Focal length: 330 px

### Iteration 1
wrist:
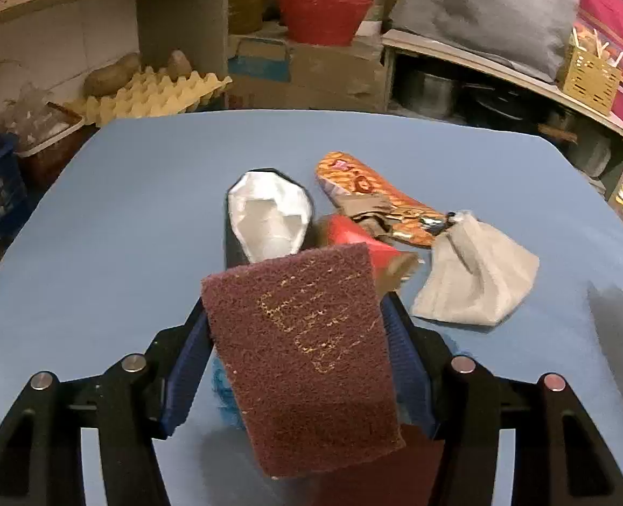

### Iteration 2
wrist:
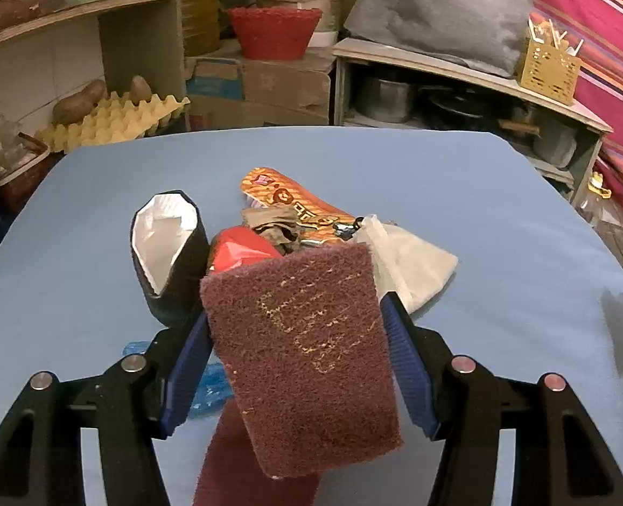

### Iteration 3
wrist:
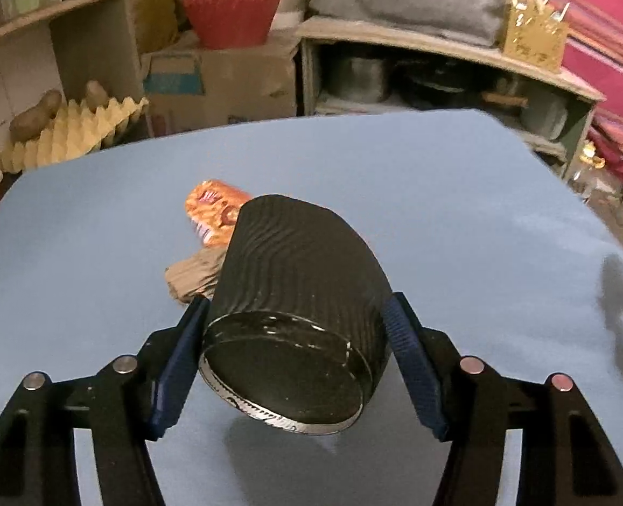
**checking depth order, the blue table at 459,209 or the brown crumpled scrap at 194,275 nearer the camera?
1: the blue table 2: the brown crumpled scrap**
2

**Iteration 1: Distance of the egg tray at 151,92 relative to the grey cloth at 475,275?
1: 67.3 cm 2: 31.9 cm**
1

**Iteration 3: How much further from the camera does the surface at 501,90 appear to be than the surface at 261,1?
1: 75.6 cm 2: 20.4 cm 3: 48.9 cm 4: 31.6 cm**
2

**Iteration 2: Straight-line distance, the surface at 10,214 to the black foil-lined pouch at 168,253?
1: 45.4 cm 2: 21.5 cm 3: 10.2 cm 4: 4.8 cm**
1

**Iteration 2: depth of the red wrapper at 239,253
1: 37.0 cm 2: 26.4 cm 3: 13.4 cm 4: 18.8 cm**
4

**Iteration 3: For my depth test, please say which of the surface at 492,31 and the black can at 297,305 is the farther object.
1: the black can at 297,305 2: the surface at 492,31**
2

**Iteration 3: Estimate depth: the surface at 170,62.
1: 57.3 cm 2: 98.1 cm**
1

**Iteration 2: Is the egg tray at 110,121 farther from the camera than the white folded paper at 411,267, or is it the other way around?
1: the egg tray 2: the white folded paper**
1

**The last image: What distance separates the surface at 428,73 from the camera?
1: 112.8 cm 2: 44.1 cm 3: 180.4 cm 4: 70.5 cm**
4

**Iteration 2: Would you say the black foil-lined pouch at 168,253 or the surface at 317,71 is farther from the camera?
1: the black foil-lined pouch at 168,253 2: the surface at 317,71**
2

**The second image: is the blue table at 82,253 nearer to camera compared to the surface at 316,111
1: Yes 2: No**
1

